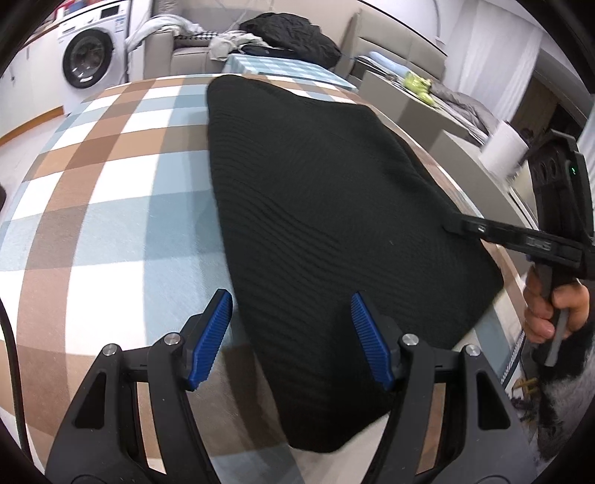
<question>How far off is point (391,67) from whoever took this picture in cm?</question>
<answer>223.0 cm</answer>
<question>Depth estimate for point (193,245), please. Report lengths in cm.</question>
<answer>18.3 cm</answer>
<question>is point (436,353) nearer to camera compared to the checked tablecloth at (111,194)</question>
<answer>yes</answer>
